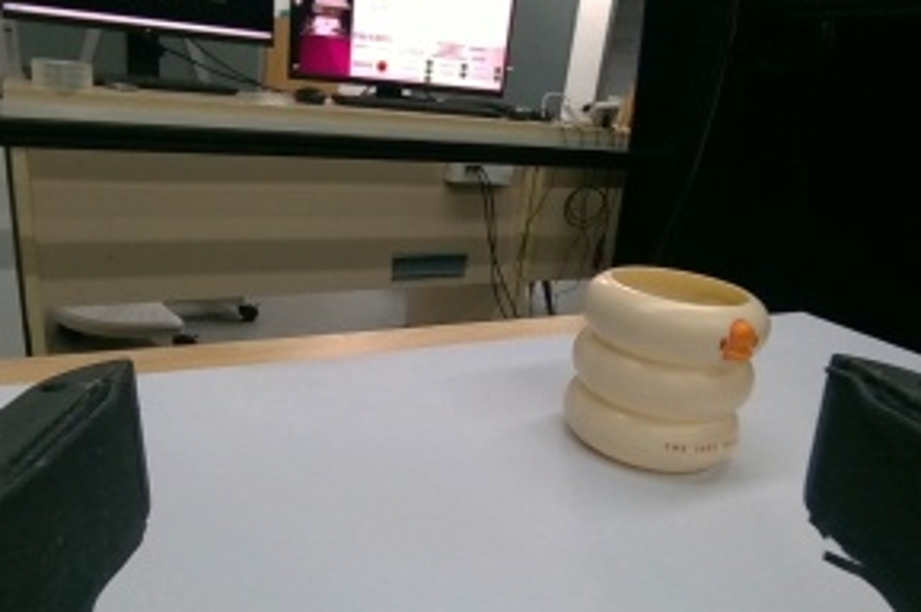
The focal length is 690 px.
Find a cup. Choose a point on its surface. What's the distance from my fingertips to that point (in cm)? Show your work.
Where the fingertips would meet: pixel (461, 386), depth: about 11.4 cm
Cup: pixel (664, 368), depth: about 37.2 cm
Forward = object depth - fingertip depth = 37.2 - 11.4 = 25.8 cm
Right of the fingertips: about 13.1 cm
Down from the fingertips: about 0.7 cm
Straight-line distance = sqrt(forward^2 + right^2 + down^2) = sqrt(25.8^2 + 13.1^2 + 0.7^2) = 28.9 cm
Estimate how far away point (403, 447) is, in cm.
39.6
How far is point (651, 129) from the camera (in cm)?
163.3
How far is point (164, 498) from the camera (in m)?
0.328
